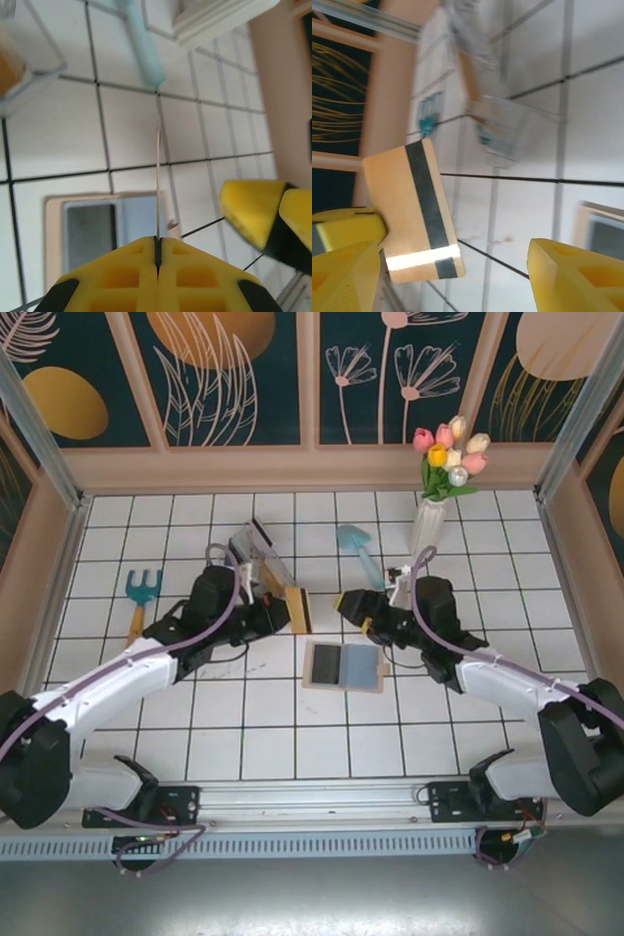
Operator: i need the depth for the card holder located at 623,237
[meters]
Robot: about 0.188 meters
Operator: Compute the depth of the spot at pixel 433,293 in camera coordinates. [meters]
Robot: about 0.440 meters
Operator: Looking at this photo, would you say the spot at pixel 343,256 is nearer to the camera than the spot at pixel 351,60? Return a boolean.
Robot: true
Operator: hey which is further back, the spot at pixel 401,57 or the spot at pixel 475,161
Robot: the spot at pixel 401,57
